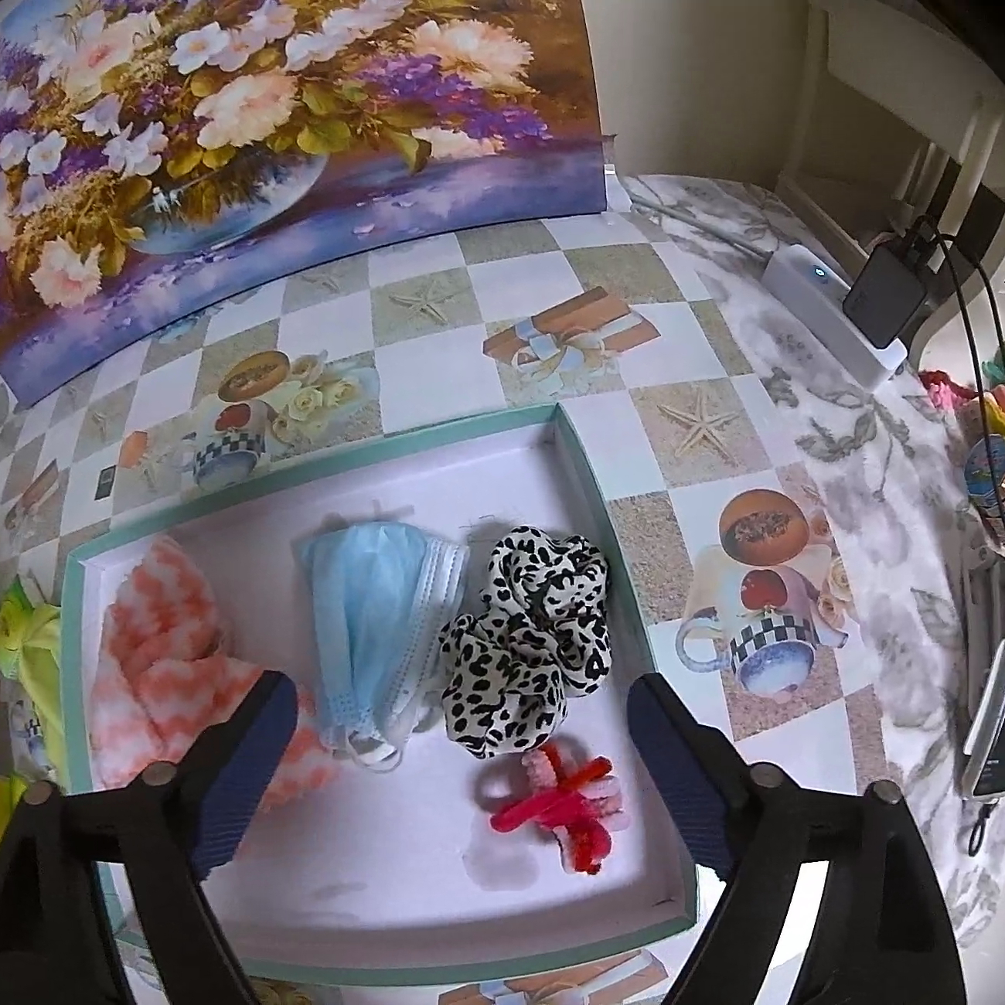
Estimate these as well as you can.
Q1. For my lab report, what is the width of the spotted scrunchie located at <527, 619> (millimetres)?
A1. About 54 millimetres

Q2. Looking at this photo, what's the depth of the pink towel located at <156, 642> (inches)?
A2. About 6.6 inches

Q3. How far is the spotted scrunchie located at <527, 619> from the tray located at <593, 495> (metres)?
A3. About 0.058 metres

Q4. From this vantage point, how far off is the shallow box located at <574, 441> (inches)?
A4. About 7.8 inches

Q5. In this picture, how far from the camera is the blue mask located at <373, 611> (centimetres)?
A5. About 18.6 centimetres

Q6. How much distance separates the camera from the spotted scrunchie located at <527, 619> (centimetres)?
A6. About 17.9 centimetres

